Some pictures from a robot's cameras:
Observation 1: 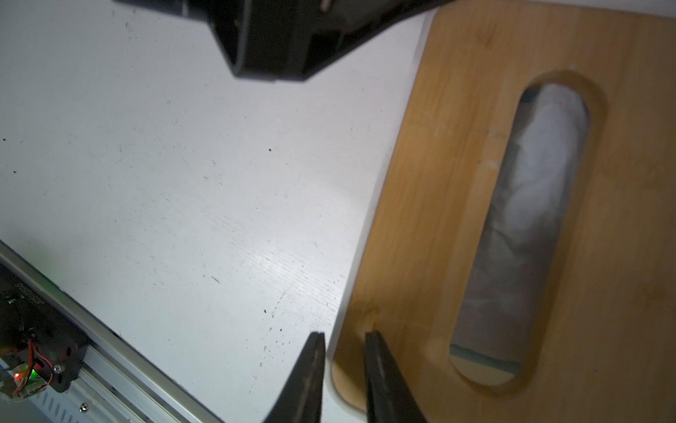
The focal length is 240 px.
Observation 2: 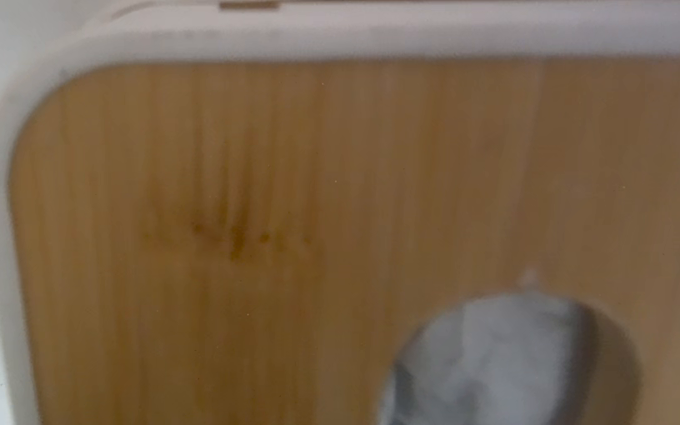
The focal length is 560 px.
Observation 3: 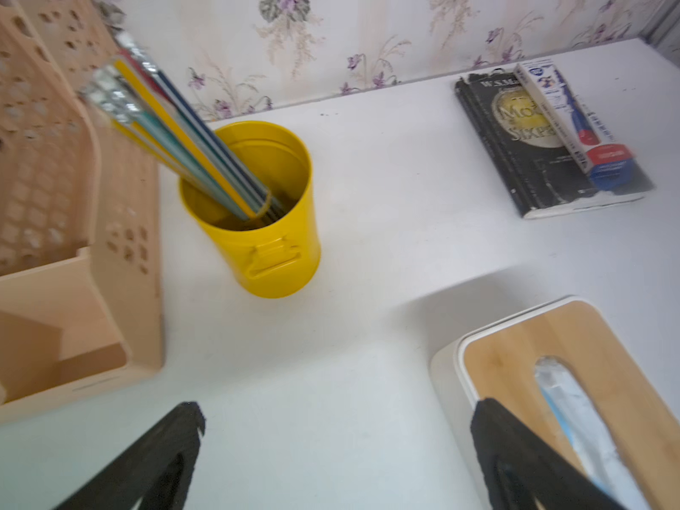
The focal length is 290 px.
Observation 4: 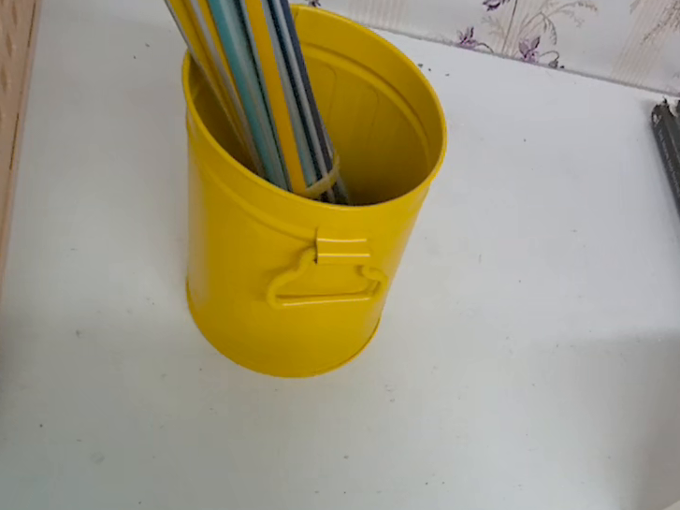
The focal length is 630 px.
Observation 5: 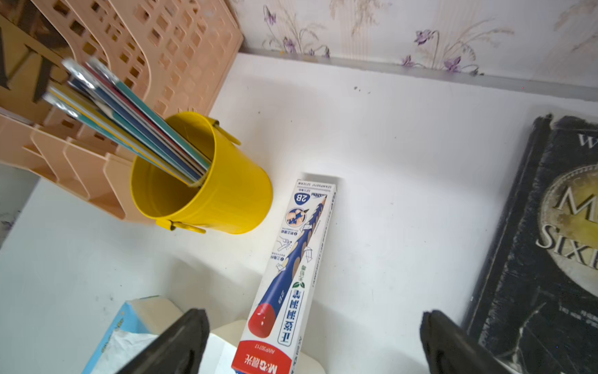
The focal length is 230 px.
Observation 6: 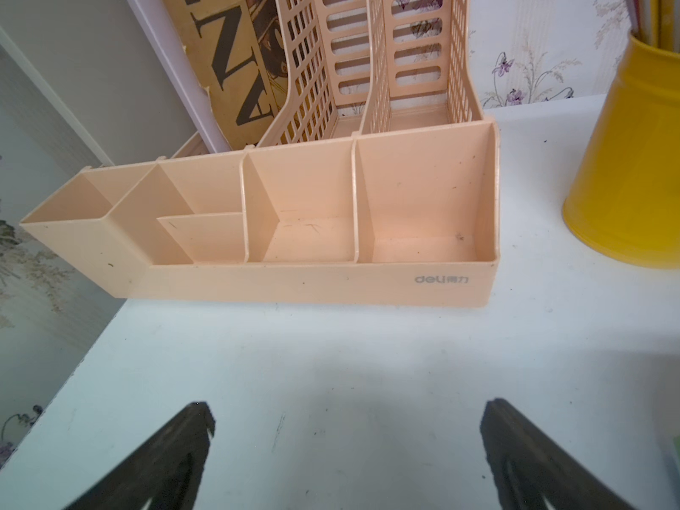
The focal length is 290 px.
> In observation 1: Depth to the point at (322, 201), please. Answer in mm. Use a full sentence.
The distance from the camera to the point at (322, 201) is 204 mm.
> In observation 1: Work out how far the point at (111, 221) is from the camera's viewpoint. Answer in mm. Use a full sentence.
Along the camera's viewing axis, the point at (111, 221) is 256 mm out.
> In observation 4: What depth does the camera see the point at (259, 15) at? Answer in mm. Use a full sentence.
The distance between the lens and the point at (259, 15) is 219 mm.
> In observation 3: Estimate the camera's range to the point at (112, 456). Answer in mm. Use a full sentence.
By my estimate, the point at (112, 456) is 219 mm from the camera.
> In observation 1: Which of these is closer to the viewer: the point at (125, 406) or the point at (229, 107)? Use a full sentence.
Of the point at (125, 406) and the point at (229, 107), the lower depth value goes to the point at (229, 107).
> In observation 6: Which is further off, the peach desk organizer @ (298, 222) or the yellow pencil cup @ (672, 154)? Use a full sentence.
Depth comparison of the peach desk organizer @ (298, 222) and the yellow pencil cup @ (672, 154): the farther is the peach desk organizer.
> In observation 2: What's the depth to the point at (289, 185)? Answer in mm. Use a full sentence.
The point at (289, 185) lies at roughly 58 mm from the camera.
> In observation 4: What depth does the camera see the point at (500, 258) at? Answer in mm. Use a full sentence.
From the lens, the point at (500, 258) is about 372 mm away.
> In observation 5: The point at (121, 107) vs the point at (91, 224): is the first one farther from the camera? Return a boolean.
False
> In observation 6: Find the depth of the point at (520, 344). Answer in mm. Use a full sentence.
The camera is separated from the point at (520, 344) by 170 mm.
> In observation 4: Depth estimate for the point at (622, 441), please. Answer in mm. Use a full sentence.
The z-distance from the camera to the point at (622, 441) is 312 mm.
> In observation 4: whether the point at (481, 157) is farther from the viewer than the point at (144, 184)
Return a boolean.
True
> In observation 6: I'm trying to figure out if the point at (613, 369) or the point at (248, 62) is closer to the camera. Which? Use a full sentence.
Between the point at (613, 369) and the point at (248, 62), the lens is nearest to the point at (613, 369).
